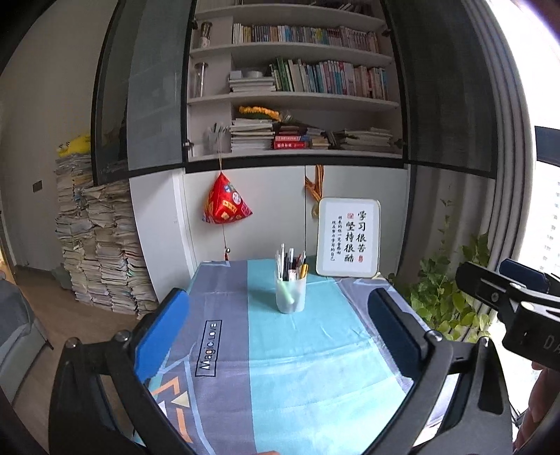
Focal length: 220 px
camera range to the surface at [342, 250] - 0.620 m
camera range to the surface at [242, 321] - 0.449 m
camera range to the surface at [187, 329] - 0.408 m
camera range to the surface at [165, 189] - 0.773 m
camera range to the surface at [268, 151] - 0.840 m
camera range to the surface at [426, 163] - 0.742 m
